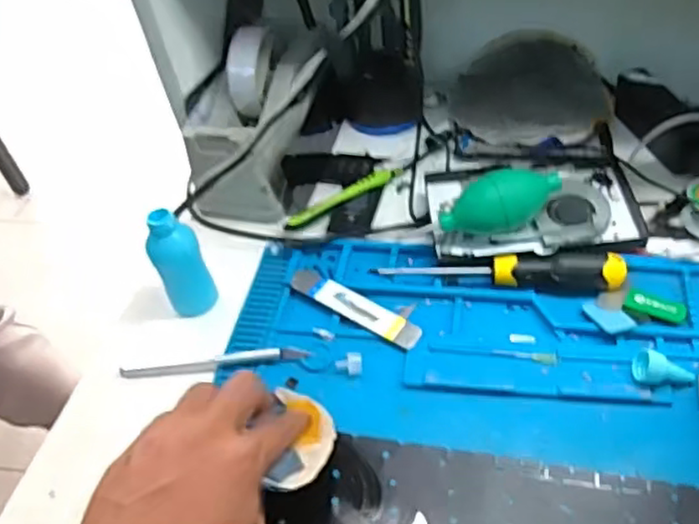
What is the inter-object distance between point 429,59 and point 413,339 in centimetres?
33.1

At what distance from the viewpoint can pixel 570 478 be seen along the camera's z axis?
0.416 m

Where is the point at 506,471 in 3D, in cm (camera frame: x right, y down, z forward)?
(10.3, 13.7, 42.7)

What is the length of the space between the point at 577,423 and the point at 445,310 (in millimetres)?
136

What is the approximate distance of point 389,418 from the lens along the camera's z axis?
1.514 ft

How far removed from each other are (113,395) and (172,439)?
0.149 meters

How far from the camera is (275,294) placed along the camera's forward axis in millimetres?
550

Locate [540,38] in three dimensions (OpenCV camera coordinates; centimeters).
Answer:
(20.0, -23.5, 67.1)

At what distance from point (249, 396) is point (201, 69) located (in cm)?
32.1

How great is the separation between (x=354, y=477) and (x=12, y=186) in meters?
1.705

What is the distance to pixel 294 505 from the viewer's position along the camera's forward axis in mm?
435

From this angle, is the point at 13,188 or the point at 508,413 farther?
the point at 13,188

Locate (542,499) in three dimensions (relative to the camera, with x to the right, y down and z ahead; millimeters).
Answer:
(123, 151, 411)

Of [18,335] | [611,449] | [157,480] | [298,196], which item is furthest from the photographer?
[18,335]

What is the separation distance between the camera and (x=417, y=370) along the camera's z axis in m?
0.480

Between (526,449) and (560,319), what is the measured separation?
111 millimetres

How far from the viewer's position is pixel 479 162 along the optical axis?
2.103 feet

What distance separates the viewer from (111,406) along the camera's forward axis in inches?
20.00

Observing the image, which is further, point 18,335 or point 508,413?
point 18,335

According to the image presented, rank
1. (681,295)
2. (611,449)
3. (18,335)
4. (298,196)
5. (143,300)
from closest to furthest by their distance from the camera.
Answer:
(611,449) → (681,295) → (143,300) → (298,196) → (18,335)

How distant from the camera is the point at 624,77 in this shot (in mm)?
617

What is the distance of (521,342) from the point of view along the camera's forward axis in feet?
1.600

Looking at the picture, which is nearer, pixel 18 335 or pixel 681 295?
pixel 681 295
